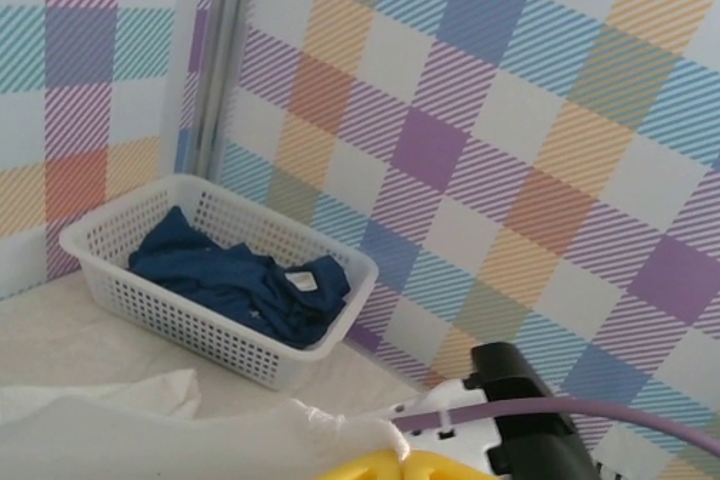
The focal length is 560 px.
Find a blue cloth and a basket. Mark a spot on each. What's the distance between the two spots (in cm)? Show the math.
Blue cloth: pixel (240, 283), depth ≈ 74.4 cm
Basket: pixel (110, 232), depth ≈ 72.4 cm
Offset in the image plane ≈ 17.7 cm
Depth offset = 74.4 - 72.4 = 2.0 cm
Distance = √(offset in the image plane² + depth offset²) = √(17.7² + 2.0²) = 17.8 cm
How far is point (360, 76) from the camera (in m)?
0.746
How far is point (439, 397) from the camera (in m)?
0.276
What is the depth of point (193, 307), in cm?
62.3
